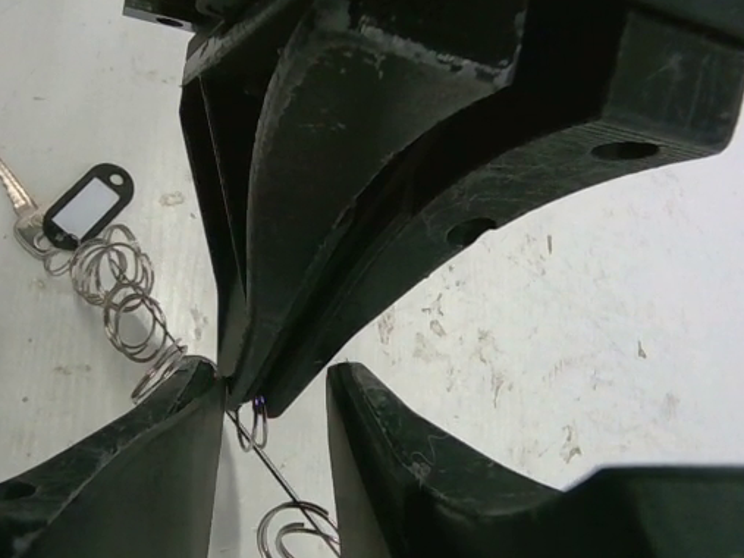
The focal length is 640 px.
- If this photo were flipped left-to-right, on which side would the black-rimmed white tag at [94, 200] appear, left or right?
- Right
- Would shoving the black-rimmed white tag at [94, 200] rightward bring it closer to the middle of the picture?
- Yes
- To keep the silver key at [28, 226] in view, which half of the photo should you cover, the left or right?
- Right
